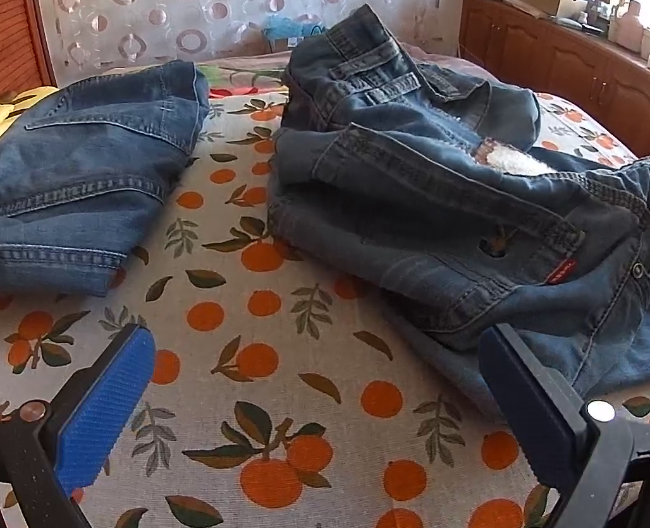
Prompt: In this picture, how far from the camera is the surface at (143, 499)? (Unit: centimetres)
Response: 13.6

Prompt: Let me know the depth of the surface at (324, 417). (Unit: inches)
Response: 6.7

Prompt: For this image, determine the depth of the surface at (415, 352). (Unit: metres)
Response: 0.196

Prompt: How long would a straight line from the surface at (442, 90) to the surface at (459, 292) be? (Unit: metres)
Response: 0.179

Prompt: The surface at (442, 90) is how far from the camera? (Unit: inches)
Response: 10.8

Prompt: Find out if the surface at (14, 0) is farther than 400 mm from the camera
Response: yes

